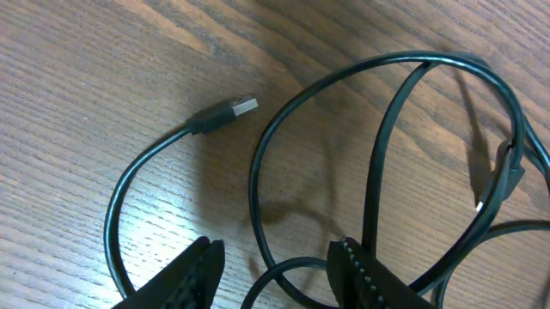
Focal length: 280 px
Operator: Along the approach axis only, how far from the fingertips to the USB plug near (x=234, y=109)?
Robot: 7 cm more.
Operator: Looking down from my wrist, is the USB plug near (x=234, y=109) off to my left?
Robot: Yes
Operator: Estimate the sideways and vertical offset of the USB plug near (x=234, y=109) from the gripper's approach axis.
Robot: The gripper should go 2 cm left and 3 cm up.
